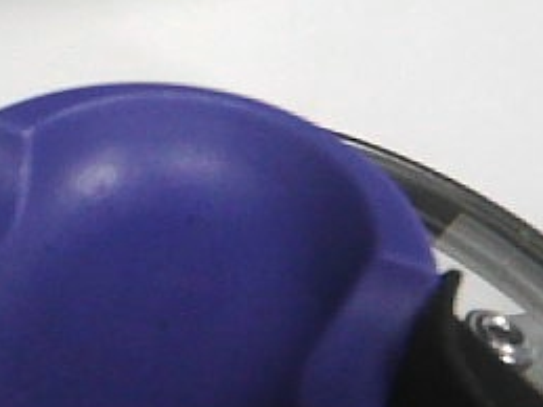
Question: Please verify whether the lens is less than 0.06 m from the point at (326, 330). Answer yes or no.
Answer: no

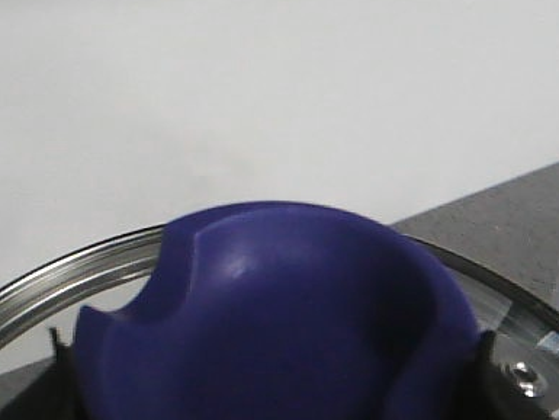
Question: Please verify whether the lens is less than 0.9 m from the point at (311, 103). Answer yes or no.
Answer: yes

